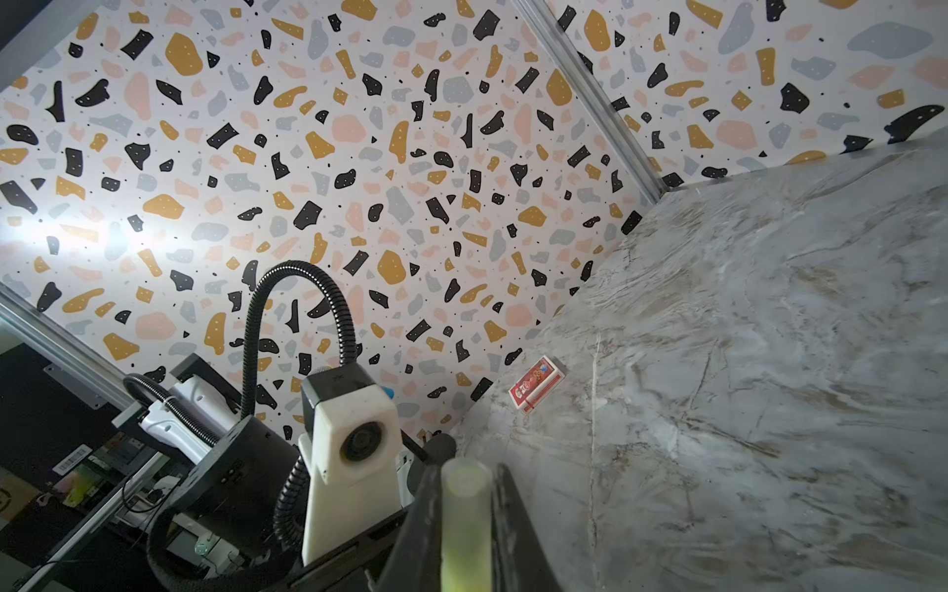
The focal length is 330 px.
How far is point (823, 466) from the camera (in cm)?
24.3
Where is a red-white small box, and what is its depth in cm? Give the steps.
Pixel: (544, 375)
Edges: (515, 404), (555, 365)
Size in the image = sqrt((555 - 515)^2 + (404 - 365)^2) = 56 px
True size: about 8.8 cm
Distance from the camera = focal length * true size / size in the image = 330 * 8.8 / 56 = 51.9 cm
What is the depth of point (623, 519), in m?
0.317
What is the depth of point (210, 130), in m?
0.610
